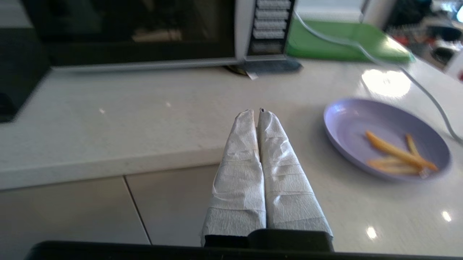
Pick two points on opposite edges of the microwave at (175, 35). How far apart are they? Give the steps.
Actual size ≈ 47.5 cm
Opposite edges: (37, 35), (287, 35)
Size in pixels = 287 − 37 = 250 px
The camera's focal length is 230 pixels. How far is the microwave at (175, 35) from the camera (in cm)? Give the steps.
Distance from the camera = focal length × actual size / size in pixels = 230 × 47.5 / 250 = 43.7 cm
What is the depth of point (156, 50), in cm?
46.5
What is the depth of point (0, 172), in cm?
30.6
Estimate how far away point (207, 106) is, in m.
0.444
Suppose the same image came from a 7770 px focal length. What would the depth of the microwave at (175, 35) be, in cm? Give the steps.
Distance from the camera = focal length × actual size / size in pixels = 7770 × 47.5 / 250 = 1476.3 cm
